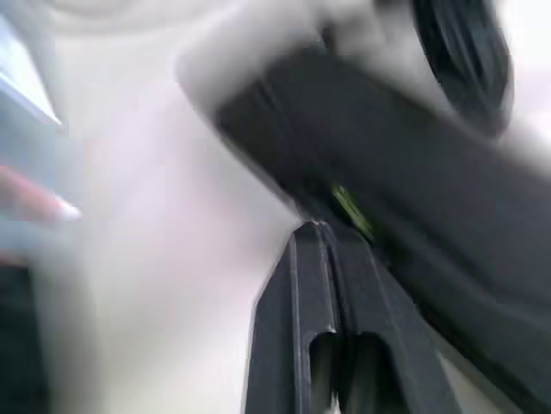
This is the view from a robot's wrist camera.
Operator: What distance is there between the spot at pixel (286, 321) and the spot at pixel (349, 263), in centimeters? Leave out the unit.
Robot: 1.9
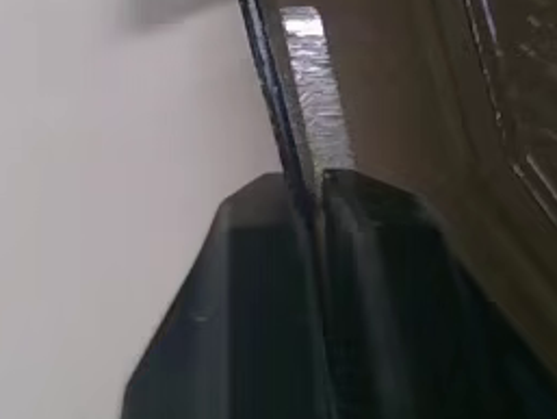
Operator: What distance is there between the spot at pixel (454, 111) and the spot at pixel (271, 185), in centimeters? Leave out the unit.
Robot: 3.0
